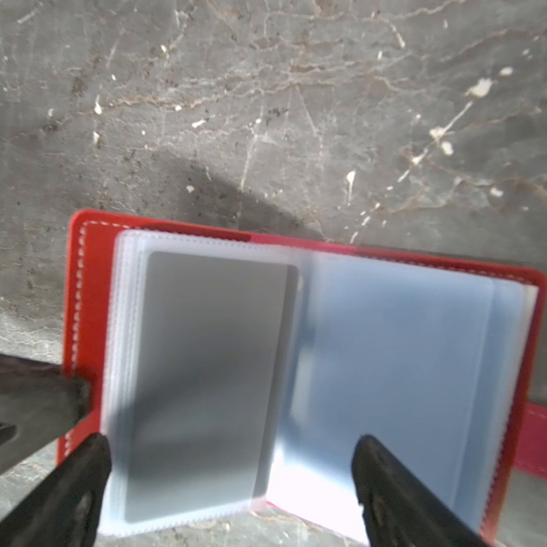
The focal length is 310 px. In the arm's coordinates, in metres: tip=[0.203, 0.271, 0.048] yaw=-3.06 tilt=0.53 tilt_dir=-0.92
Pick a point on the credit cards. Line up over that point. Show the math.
Credit cards: at (213, 378)
Going straight down, the gripper lands at: (243, 422)
Error right in the picture ≈ -0.009 m
Error up in the picture ≈ 0.017 m
Picture right, in the arm's axes = (cos(yaw), sin(yaw)) = (cos(-3.06), sin(-3.06)) = (-0.997, -0.082)
Picture up, in the arm's axes = (-sin(yaw), cos(yaw)) = (0.082, -0.997)
Move = error right · picture right + error up · picture up = -0.009 · (-0.997, -0.082) + 0.017 · (0.082, -0.997) = (0.010, -0.016) m
New position = tip + move = (0.203, 0.271) + (0.010, -0.016) = (0.213, 0.255) m
Distance to move = √(0.010² + (-0.016)²) = 0.019 m
Lined up before the move (within 0.02 m)? 0.019 < 0.02, so yes
